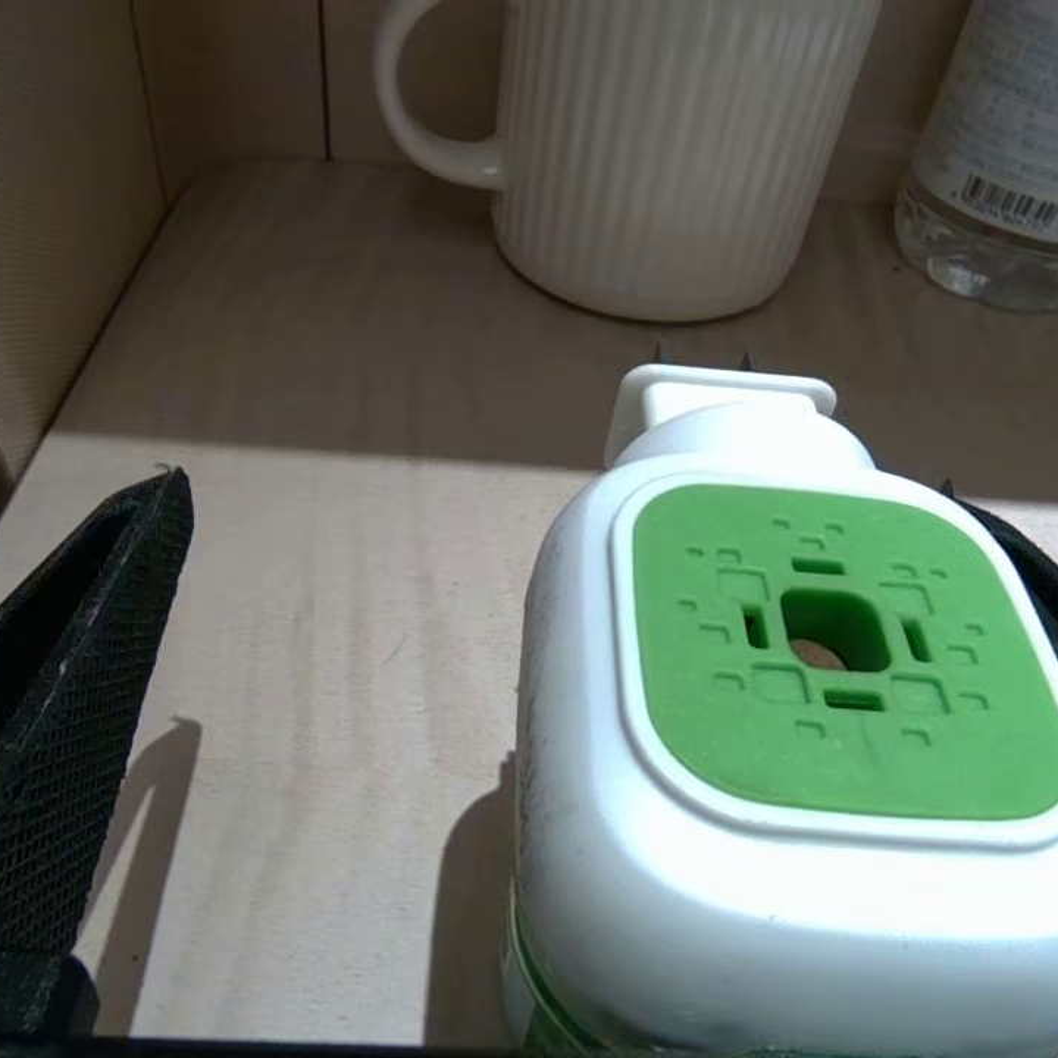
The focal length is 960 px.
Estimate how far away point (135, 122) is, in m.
0.248
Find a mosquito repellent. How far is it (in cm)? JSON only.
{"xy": [829, 879], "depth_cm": 6.3}
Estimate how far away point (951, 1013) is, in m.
0.061
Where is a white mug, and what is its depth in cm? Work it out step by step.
Position in the image: (653, 159)
Edges: (415, 160), (828, 160)
Span in pixels = 828 - 415 = 413 px
Physical span ≈ 10.4 cm
Distance from the camera = focal length · physical span / span in pixels = 960 · 10.4 / 413 = 24.2 cm
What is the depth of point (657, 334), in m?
0.252
